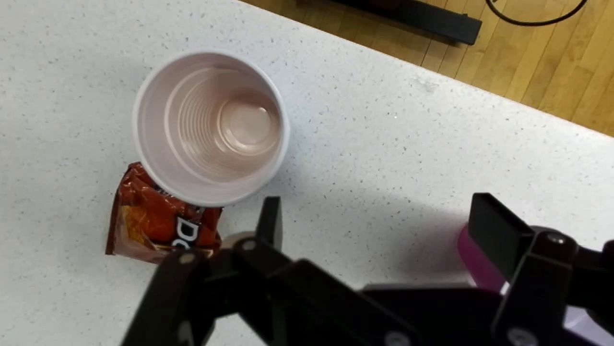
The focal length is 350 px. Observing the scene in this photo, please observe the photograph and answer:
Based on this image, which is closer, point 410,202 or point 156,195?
point 156,195

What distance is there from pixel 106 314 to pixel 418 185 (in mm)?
350

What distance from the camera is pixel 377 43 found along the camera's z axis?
3.639 ft

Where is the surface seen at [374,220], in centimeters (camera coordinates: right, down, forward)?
(6.5, 4.7, 35.1)

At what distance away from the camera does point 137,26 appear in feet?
1.071

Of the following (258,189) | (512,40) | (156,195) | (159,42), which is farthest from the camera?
(512,40)

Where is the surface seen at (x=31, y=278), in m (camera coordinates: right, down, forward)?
(-0.290, 0.110, 0.367)

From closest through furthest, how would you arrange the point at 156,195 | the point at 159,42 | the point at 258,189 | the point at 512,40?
1. the point at 258,189
2. the point at 156,195
3. the point at 159,42
4. the point at 512,40

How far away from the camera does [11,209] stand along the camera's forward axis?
1.170ft

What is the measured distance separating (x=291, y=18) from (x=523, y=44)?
72.3 cm

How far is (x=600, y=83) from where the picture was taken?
1.094 meters

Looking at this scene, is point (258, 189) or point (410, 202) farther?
point (410, 202)

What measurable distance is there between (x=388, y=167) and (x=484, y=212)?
0.200 m

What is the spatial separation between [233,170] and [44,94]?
21.3cm

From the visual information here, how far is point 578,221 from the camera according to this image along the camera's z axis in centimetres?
34.6

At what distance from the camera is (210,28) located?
326 millimetres

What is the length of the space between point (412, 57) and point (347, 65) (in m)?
0.875

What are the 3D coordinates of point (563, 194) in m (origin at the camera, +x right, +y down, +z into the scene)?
(0.248, 0.021, 0.343)

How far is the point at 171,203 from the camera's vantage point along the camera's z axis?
0.281m

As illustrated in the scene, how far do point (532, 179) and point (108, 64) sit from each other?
16.56 inches

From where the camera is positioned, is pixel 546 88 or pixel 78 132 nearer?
pixel 78 132

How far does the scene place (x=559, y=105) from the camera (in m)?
1.115

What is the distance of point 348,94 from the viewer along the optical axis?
0.333m
